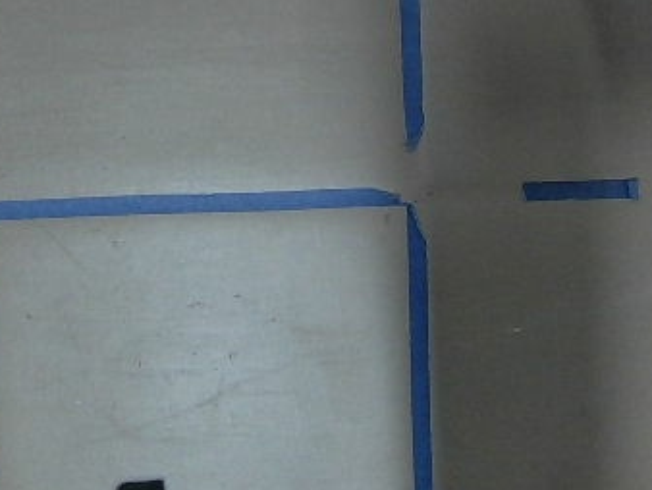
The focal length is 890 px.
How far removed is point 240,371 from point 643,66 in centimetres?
26.7

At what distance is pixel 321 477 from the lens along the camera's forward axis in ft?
1.650

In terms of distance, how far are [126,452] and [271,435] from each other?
80 mm

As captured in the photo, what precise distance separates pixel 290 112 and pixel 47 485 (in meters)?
0.246

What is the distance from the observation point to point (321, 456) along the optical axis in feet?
1.642

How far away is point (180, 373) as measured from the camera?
0.496 m

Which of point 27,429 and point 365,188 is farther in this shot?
point 27,429

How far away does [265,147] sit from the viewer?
0.468 meters

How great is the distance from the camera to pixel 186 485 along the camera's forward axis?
1.668 ft

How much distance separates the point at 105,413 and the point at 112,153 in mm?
143

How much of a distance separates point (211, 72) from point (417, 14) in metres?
0.111

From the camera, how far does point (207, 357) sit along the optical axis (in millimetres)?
493

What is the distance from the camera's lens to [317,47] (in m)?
0.455

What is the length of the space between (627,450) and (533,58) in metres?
0.219

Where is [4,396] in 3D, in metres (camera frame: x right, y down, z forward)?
(-0.174, 0.081, 0.504)

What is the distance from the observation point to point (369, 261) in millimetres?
477

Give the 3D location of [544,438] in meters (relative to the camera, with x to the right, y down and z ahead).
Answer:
(0.119, 0.105, 0.490)

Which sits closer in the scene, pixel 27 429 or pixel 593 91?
pixel 593 91

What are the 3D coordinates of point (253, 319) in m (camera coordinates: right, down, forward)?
(-0.038, 0.039, 0.487)

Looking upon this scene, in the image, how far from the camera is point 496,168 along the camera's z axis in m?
0.462

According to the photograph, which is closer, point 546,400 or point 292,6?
point 292,6
